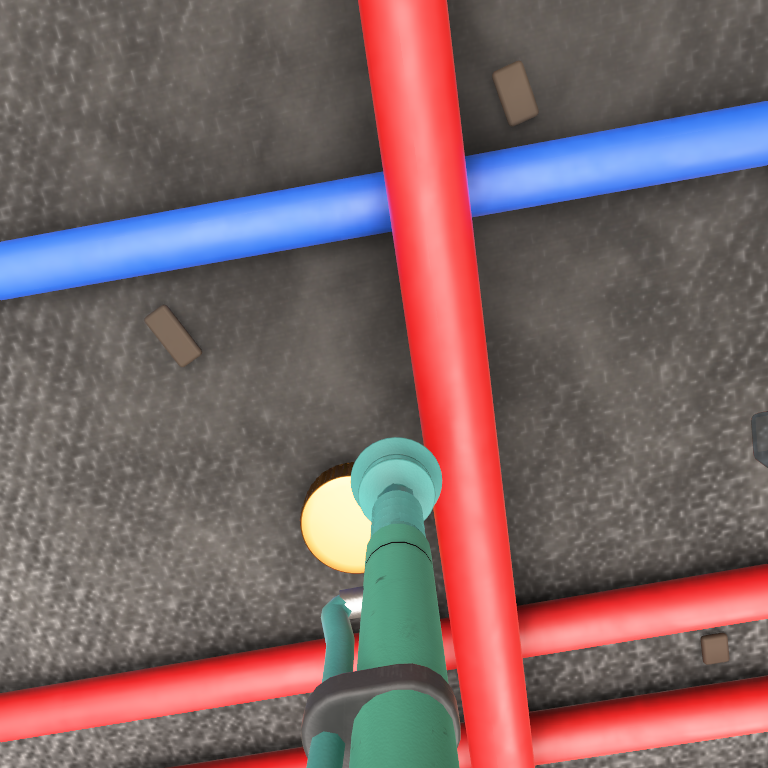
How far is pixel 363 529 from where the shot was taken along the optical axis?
31.9cm

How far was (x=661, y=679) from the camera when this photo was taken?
0.357 m

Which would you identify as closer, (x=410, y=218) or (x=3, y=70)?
(x=410, y=218)

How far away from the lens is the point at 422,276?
245mm

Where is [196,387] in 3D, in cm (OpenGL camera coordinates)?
(-9.4, -0.2, -32.0)

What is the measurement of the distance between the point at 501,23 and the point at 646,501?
0.237 meters

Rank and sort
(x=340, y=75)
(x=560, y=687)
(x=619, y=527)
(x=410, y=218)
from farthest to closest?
(x=560, y=687), (x=619, y=527), (x=340, y=75), (x=410, y=218)

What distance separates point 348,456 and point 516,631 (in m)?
0.116

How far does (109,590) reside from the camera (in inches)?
13.93

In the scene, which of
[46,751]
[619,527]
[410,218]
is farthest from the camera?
[46,751]

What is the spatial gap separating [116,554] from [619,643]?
0.281 metres

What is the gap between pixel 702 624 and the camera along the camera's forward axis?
0.318 meters

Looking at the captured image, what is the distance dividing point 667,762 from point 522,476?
20.4 centimetres

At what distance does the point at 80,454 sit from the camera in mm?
332

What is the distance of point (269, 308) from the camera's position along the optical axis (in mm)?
307

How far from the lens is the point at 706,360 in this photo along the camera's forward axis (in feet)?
1.008

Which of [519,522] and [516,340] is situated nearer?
[516,340]

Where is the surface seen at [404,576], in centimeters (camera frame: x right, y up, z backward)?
(0.5, -4.4, -14.6)

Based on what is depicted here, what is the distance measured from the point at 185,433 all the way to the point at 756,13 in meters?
0.320

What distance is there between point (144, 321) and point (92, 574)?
0.489ft

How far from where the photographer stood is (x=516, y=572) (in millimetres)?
342

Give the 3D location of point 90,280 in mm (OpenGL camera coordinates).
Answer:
(-132, 47, -287)

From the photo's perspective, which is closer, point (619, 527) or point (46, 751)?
point (619, 527)
